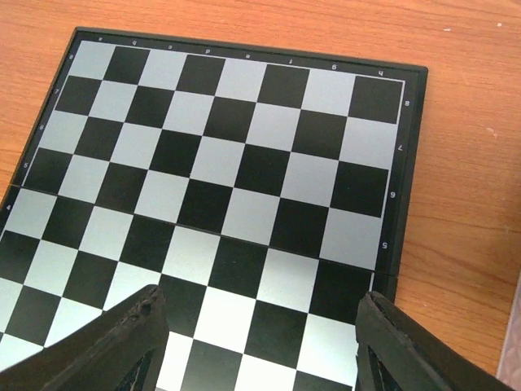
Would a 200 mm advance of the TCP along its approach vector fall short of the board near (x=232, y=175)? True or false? false
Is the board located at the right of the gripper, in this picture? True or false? false
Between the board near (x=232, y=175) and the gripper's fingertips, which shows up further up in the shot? the board near (x=232, y=175)
